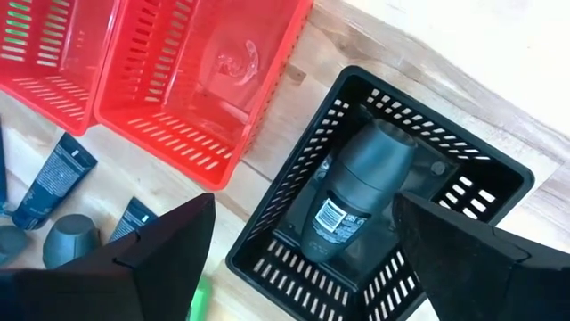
Operator: Compute the up-down displacement of the red basket at (200, 50) from the gripper's pointing axis in the gripper's frame. I need it in cm. Just the number. Positive means down.
Robot: -5.6
Operator: The black basket at (312, 290) — how much sideways and how much up or down to line up in cm? Just the number. Use signs: + is right and down.
Robot: 1.0, 10.9
Operator: How far do I shift left or right to line up with the dark grey bottle at (365, 178) in cm? Just the number. Use signs: + is right.
Robot: 3.9
Operator: Along the approach axis only, how far from the fingertips to the red basket at (200, 50) in cm? Just the number.
Robot: 15.5
Operator: Left of the end effector or right of it, where's the red basket at (200, 50)?
Robot: left
Operator: Advance the TCP 2.9cm along its approach direction: would it remain short of the black basket at (312, 290)? Write 1 for yes and 0 for no.
Robot: 1
Operator: What's the approach distance from the fingertips to the dark grey bottle at (365, 178) in cm? Just the number.
Robot: 6.4
